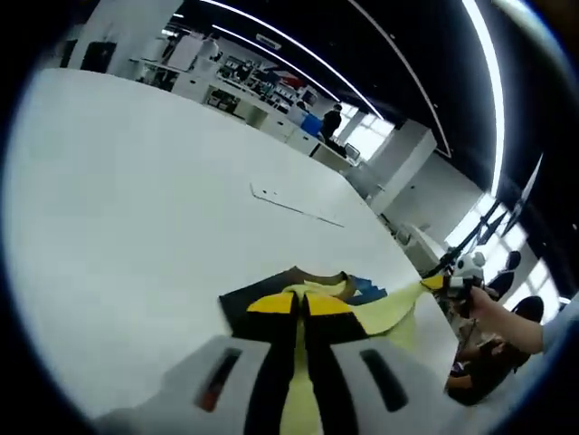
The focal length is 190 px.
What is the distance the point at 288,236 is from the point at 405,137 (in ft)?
15.544

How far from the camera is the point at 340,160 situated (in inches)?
120.08

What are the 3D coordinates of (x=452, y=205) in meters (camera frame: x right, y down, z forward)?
(3.852, -0.170, 3.592)

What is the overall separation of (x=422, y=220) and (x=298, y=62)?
20.298 ft

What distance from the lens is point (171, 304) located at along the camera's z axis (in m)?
0.139

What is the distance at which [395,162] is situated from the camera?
3.926 meters

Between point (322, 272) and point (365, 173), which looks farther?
point (365, 173)

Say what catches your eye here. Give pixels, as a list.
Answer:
- garment (379,314)

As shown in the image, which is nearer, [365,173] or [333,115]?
[365,173]

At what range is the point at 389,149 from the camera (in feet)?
13.596

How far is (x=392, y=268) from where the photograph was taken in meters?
0.544

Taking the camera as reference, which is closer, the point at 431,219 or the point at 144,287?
the point at 144,287

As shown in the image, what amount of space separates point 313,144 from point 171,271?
2518 mm

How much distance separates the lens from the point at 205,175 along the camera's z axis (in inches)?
13.22

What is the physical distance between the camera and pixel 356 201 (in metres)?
0.924

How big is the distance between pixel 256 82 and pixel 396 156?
4481 mm

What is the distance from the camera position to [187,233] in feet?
0.711

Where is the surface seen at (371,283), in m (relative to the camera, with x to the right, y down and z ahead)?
(0.156, 0.151, 0.366)
